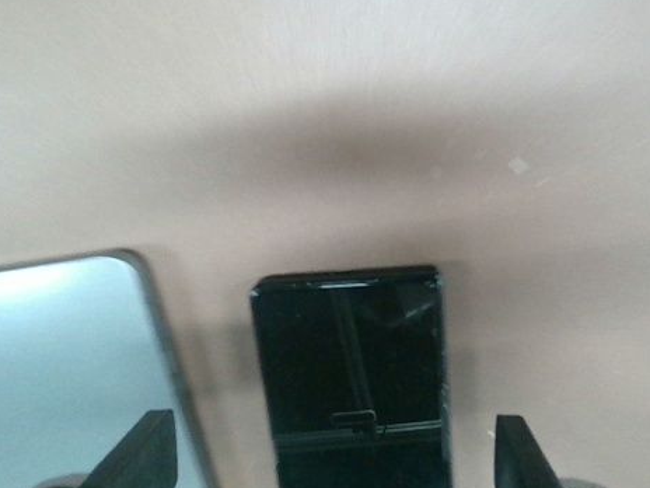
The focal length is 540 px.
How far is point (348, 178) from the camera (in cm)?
19.5
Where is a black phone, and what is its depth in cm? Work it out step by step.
Location: (350, 345)
Endpoints: (270, 425), (448, 413)
Size in the image = √((448 − 270)² + (425 − 413)²) = 178 px
Physical size ≈ 6.7 cm
Distance from the camera = focal length × physical size ÷ size in the image = 540 × 6.7 ÷ 178 = 20.3 cm
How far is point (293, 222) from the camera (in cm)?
20.0
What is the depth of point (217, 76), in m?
0.187
